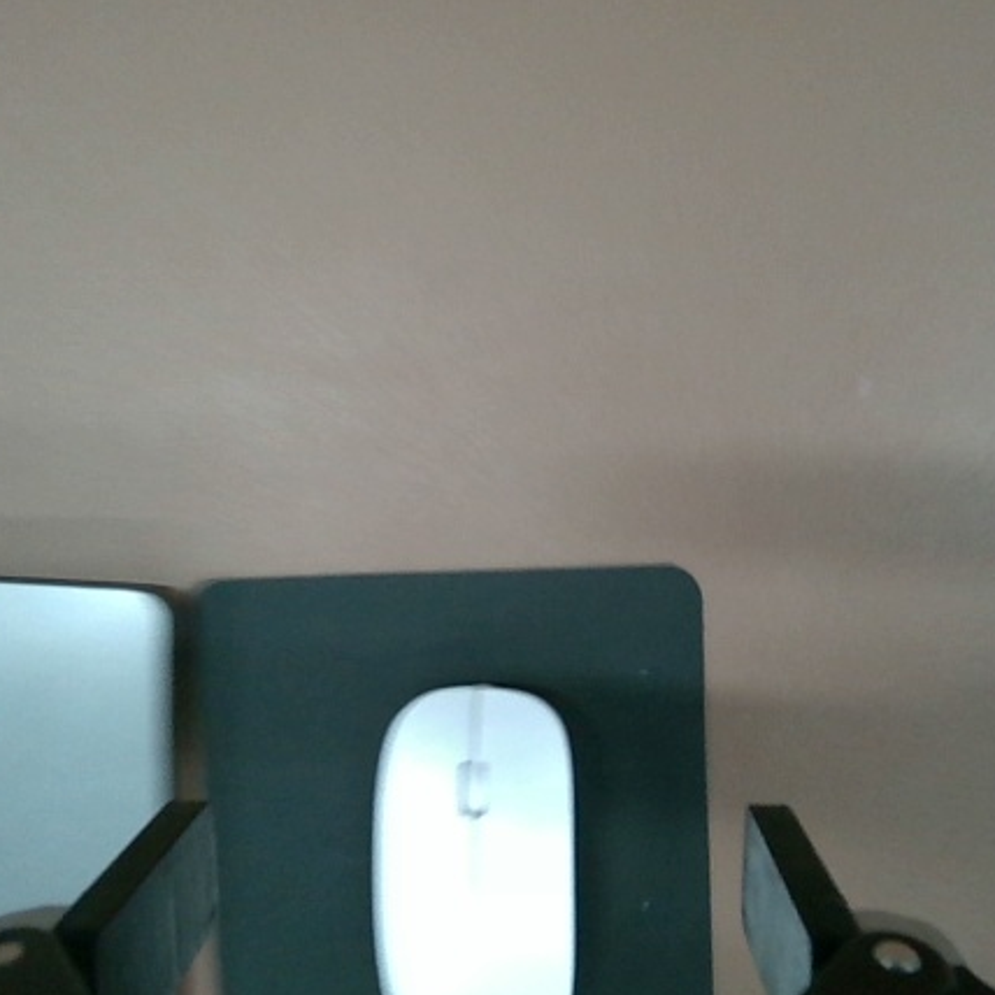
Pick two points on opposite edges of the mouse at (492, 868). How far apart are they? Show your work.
Physical size ≈ 5.9 cm
Edge pixels: (373, 868), (575, 868)
Size in pixels = 575 - 373 = 202 px
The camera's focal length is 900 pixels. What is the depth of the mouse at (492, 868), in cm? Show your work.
Depth = focal length * physical size / size in pixels = 900 * 5.9 / 202 = 26.3 cm
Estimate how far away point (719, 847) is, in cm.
27.1
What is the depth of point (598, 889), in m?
0.27
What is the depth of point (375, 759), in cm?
27.7
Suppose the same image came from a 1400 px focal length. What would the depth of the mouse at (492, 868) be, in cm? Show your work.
Depth = focal length * physical size / size in pixels = 1400 * 5.9 / 202 = 40.9 cm
